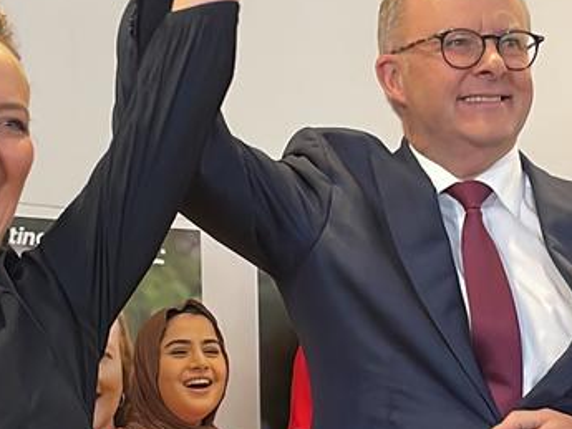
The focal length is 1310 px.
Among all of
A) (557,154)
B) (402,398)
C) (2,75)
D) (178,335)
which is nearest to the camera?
(2,75)

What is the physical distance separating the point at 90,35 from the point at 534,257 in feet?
5.39

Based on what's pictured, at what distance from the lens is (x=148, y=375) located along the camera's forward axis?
9.28 ft

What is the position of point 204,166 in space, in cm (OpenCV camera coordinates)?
(-10, -6, 154)

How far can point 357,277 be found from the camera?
167cm

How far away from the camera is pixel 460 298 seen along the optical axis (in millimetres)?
1658

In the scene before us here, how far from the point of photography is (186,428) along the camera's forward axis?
277 cm

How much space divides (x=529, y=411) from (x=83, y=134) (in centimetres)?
174

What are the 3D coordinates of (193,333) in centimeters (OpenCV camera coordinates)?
(-20, 26, 289)

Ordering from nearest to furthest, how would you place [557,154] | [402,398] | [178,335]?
[402,398] → [178,335] → [557,154]

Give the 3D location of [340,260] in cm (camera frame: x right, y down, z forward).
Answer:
(7, 6, 167)

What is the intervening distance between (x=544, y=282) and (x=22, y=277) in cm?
74

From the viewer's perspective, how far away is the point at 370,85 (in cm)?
351

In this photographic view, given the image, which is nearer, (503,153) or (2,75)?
(2,75)

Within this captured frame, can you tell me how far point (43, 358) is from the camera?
1.24 meters

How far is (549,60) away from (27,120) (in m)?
2.76

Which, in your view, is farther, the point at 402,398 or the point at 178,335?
the point at 178,335

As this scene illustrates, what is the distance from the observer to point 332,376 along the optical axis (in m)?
1.67

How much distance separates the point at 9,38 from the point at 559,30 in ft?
9.09

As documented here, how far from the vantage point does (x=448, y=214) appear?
1.78 m

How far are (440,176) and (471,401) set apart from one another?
1.13 feet

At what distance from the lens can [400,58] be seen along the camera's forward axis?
6.12 ft

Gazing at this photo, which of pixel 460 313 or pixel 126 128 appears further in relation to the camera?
pixel 460 313
